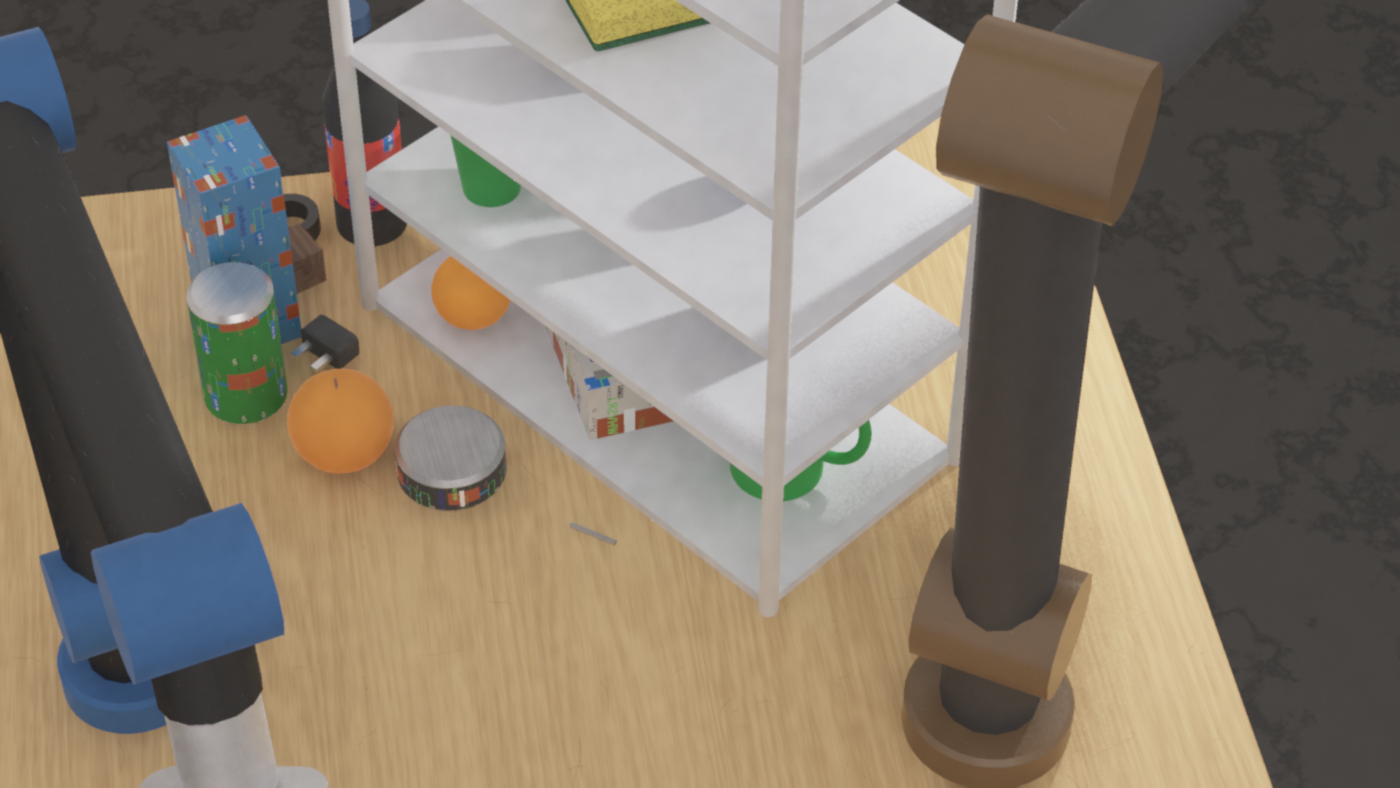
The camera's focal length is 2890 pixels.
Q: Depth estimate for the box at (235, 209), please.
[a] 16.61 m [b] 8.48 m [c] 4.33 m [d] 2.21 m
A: [d] 2.21 m
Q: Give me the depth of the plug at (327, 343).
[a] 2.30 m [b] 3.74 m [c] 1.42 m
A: [a] 2.30 m
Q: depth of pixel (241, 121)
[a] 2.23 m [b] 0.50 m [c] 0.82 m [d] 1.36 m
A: [a] 2.23 m
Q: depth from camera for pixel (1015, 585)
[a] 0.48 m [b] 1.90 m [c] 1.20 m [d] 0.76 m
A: [b] 1.90 m
